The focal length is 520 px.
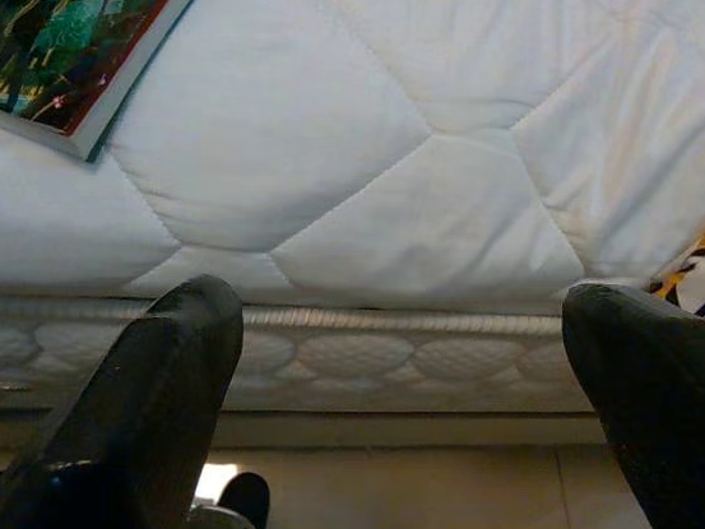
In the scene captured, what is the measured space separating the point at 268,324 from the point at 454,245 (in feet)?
0.344

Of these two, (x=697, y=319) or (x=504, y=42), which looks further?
(x=504, y=42)

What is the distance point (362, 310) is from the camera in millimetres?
267

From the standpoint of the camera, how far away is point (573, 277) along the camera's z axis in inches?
10.12

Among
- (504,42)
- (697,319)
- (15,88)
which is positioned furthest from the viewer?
(504,42)

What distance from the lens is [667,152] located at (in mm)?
245

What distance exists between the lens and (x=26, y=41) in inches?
8.17

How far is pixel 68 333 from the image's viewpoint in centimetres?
27.4

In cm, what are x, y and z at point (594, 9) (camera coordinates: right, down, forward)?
(12.2, -12.8, 25.3)

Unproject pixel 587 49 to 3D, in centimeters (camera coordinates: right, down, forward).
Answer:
(11.5, -10.6, 24.6)

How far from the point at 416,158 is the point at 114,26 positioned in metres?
0.134

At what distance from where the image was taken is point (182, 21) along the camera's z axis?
8.63 inches

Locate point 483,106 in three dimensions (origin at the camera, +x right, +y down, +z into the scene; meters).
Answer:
(0.060, -0.072, 0.232)

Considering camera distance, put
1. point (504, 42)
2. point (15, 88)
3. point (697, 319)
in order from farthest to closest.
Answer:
1. point (504, 42)
2. point (15, 88)
3. point (697, 319)

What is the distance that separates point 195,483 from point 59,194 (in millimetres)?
175

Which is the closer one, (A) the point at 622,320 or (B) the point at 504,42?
(A) the point at 622,320

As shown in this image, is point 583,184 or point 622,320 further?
point 583,184

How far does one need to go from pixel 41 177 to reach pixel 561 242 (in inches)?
9.09

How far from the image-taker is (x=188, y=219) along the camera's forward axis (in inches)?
8.64

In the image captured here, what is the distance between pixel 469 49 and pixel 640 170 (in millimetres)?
101

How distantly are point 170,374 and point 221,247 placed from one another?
0.542 ft

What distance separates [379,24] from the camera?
0.232 m

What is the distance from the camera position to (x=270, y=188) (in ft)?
0.720
